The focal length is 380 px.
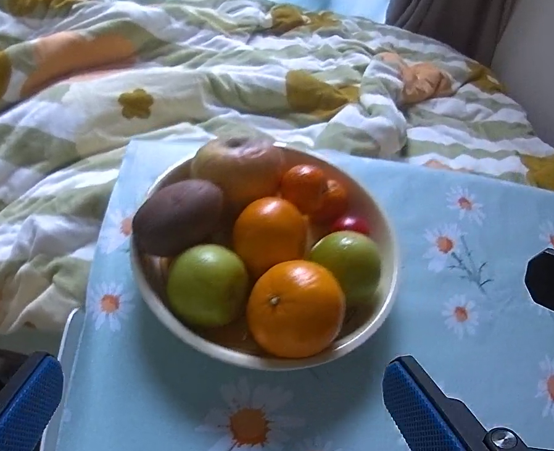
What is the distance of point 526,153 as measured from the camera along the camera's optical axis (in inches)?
30.25

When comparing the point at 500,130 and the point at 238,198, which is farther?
the point at 500,130

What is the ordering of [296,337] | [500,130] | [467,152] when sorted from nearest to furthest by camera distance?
[296,337], [467,152], [500,130]

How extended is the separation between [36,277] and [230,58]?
24.30 inches

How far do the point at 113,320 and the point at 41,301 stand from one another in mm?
263

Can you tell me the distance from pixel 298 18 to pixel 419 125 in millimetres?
521

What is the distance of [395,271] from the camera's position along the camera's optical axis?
27.1cm

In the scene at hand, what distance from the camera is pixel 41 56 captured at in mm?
620

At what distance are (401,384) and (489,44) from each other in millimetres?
1614

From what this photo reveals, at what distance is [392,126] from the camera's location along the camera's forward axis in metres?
0.645

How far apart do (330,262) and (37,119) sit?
0.601 m

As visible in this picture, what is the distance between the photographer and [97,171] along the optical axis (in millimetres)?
579

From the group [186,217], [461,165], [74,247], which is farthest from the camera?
[461,165]

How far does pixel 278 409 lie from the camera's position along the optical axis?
22.9cm

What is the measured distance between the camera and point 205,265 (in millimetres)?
225

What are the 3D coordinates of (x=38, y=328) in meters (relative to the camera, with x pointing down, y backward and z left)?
(0.146, -0.452, 0.337)

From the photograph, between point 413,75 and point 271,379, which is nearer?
point 271,379

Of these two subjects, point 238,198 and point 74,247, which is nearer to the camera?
point 238,198

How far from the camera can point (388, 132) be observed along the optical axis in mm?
639

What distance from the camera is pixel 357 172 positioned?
1.269ft

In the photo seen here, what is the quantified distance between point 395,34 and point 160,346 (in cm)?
128.0

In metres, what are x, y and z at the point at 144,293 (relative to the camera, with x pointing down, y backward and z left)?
(0.042, -0.227, 0.083)

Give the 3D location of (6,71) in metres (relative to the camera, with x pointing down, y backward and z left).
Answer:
(-0.327, -0.582, 0.532)
